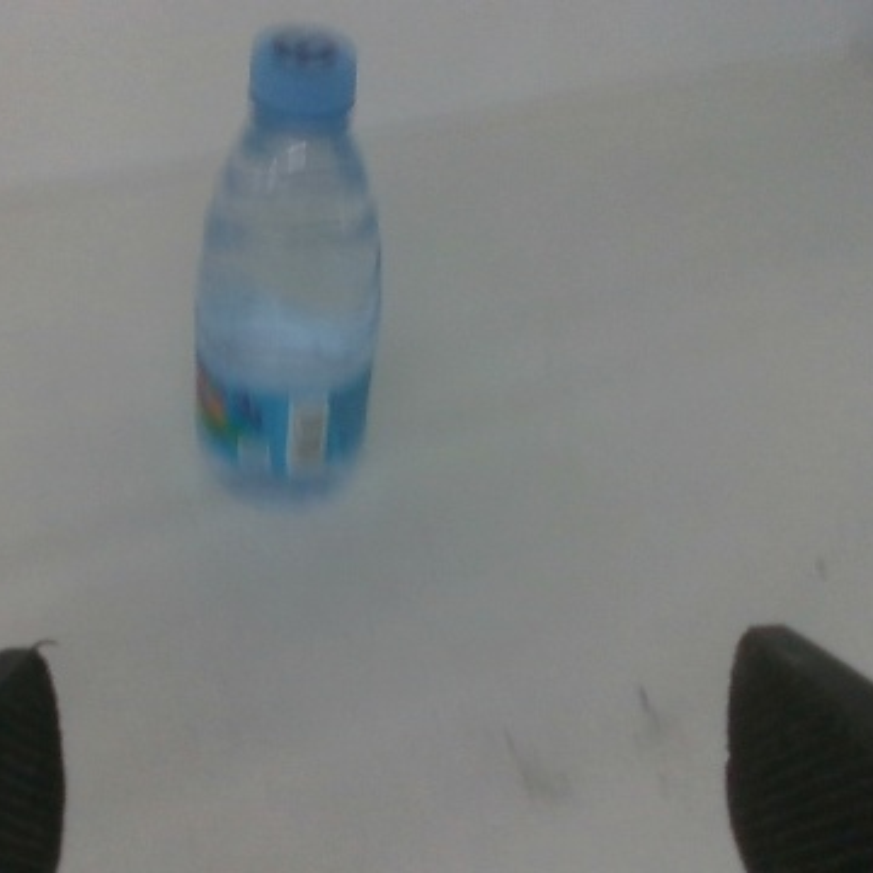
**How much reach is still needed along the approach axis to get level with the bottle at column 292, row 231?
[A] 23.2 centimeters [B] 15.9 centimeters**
A

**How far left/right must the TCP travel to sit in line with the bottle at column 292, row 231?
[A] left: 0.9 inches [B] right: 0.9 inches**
A

